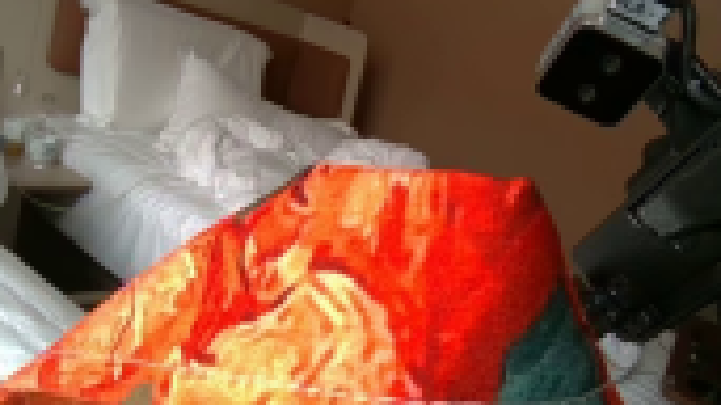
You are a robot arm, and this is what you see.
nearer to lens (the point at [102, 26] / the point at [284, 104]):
point at [102, 26]
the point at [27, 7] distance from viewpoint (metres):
1.9
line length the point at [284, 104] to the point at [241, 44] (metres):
0.5
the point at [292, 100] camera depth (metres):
2.9
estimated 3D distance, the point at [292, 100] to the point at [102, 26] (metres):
1.0
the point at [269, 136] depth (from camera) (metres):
2.0
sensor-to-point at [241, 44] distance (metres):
2.5
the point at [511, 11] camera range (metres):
2.8
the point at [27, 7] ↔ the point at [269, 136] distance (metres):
0.8
